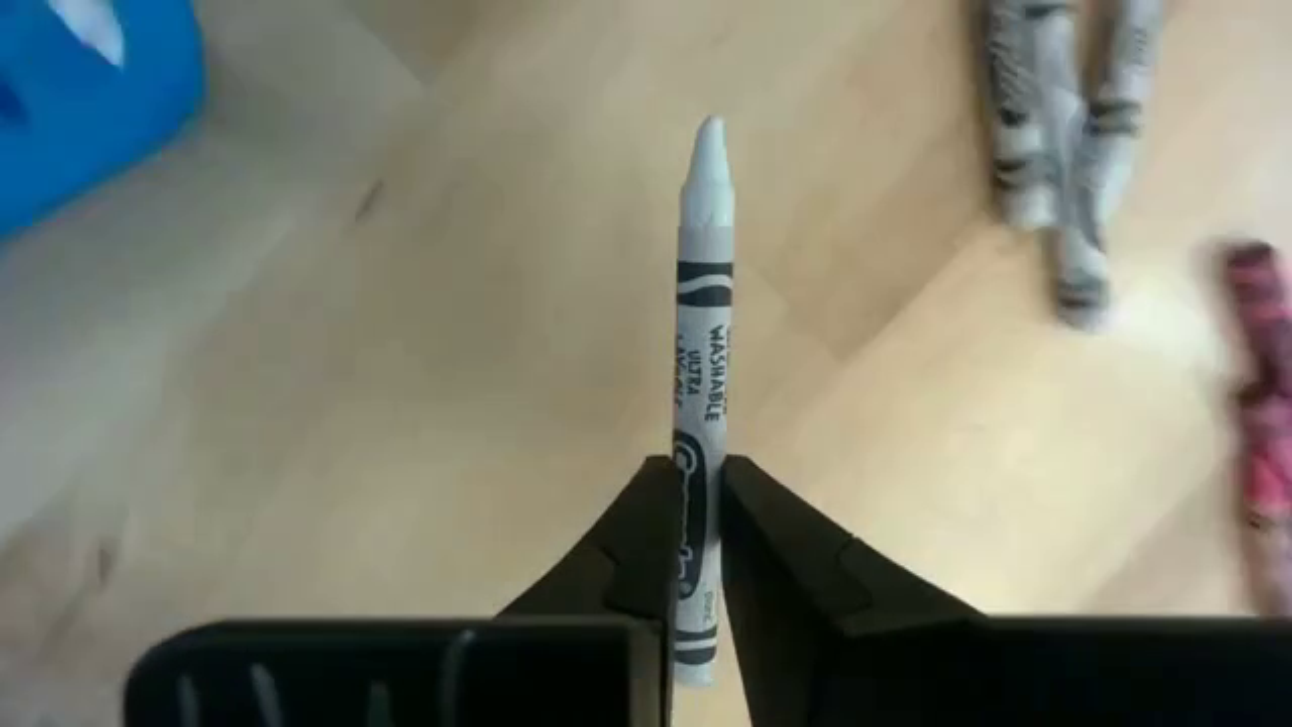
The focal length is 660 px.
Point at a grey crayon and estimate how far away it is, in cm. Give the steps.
Location: (707, 235)
Edges: (690, 683), (710, 118)
Size in the image = sqrt((710 - 690)^2 + (683 - 118)^2) = 565 px
Physical size: about 8.5 cm
Depth = focal length * physical size / size in the image = 660 * 8.5 / 565 = 9.9 cm
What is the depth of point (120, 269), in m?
0.093
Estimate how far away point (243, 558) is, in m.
0.108
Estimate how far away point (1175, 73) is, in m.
0.137
